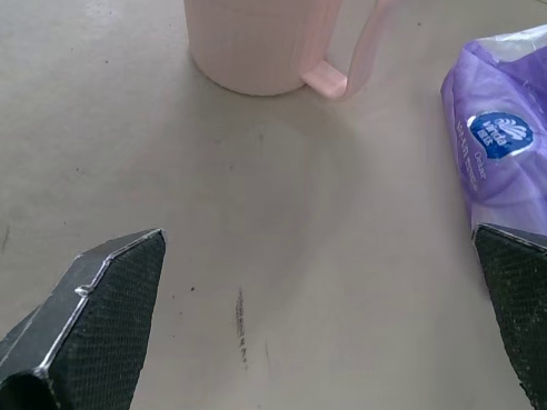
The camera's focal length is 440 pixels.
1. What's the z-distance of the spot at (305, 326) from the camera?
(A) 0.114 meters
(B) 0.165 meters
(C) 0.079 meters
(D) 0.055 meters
(B) 0.165 meters
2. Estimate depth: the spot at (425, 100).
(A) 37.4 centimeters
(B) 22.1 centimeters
(B) 22.1 centimeters
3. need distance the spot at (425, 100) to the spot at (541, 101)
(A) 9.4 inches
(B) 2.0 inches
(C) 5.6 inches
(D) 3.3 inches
(B) 2.0 inches
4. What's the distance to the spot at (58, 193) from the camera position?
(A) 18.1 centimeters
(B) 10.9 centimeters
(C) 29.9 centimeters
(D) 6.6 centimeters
(A) 18.1 centimeters
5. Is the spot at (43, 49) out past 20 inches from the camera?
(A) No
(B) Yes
(A) No
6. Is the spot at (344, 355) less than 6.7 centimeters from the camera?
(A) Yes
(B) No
(B) No
